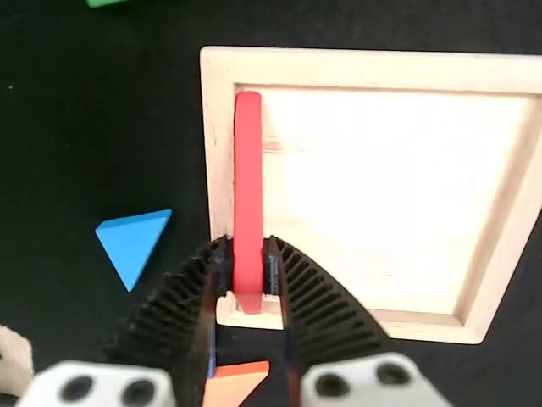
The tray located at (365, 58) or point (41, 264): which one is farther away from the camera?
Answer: point (41, 264)
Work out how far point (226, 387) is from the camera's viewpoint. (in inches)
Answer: 8.3
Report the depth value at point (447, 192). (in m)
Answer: 0.155
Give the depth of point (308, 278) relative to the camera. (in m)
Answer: 0.114
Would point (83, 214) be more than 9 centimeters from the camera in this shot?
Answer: yep
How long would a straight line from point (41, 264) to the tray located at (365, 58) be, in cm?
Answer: 17.0
